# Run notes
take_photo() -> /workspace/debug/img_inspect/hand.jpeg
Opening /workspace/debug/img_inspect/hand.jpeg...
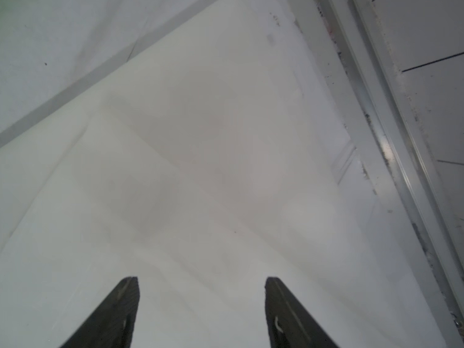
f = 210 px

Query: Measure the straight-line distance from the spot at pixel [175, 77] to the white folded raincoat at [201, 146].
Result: 4.5 centimetres
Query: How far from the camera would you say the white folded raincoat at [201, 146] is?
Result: 13.8 centimetres
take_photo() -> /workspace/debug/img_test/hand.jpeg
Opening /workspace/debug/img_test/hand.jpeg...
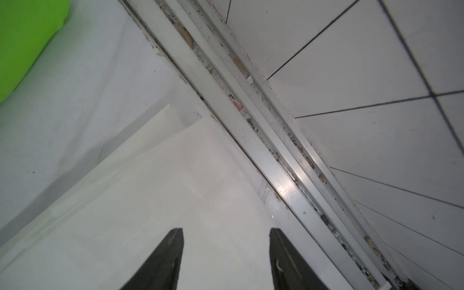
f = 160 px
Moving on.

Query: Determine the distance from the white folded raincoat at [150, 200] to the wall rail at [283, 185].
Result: 13.8 centimetres
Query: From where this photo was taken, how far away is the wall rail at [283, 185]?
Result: 18.1 centimetres
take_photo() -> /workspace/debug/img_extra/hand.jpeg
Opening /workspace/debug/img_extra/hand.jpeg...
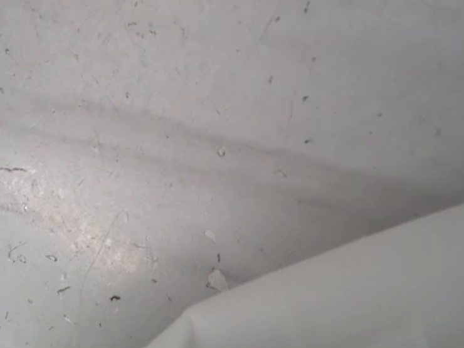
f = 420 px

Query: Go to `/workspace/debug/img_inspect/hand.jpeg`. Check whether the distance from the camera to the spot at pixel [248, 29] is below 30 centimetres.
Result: yes
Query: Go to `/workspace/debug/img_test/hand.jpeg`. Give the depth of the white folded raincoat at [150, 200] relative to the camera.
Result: 15.2 centimetres
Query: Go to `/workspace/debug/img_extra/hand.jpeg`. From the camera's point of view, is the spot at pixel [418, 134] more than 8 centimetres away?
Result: yes
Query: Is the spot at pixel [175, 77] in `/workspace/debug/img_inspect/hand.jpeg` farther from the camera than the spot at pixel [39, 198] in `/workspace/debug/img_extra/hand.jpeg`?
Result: no
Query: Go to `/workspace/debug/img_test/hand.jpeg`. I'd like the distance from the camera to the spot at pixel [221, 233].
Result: 16.3 centimetres
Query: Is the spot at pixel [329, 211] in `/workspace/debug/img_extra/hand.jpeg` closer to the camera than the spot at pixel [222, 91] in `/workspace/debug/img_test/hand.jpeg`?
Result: yes
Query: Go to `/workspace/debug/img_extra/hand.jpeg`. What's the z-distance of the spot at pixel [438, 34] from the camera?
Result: 13.4 centimetres
